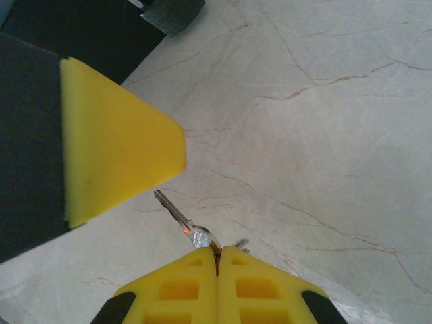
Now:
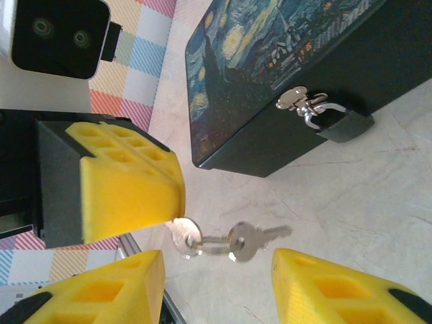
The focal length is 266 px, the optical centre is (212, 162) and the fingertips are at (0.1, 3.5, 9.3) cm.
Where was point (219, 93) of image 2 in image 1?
out of view
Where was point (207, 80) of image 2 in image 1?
out of view
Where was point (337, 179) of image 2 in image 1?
[178, 84]
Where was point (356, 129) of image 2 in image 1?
[186, 8]
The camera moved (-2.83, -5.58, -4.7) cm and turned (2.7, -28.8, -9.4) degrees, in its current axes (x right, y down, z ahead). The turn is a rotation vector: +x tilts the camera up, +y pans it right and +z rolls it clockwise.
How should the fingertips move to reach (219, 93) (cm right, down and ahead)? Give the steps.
Same point in image 1: out of view, so can't triangulate
Estimated depth: about 24.0 cm
Right of the camera = (x - centre x) * depth / focal length = (219 - 212) * 24.0 / 266 = 0.6 cm
Down from the camera = (y - centre y) * depth / focal length = (93 - 162) * 24.0 / 266 = -6.2 cm
From the fingertips = (right, down, depth) - fingertips = (0.6, -6.2, 24.0) - (0.1, 3.5, 9.3) = (0.5, -9.7, 14.7) cm
Between the fingers? no
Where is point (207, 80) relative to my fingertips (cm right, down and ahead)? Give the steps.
Same point in image 1: out of view, so can't triangulate
Estimated depth: about 26.5 cm
Right of the camera = (x - centre x) * depth / focal length = (207 - 212) * 26.5 / 266 = -0.5 cm
Down from the camera = (y - centre y) * depth / focal length = (80 - 162) * 26.5 / 266 = -8.2 cm
From the fingertips = (right, down, depth) - fingertips = (-0.5, -8.2, 26.5) - (0.1, 3.5, 9.3) = (-0.6, -11.7, 17.2) cm
Between the fingers? no
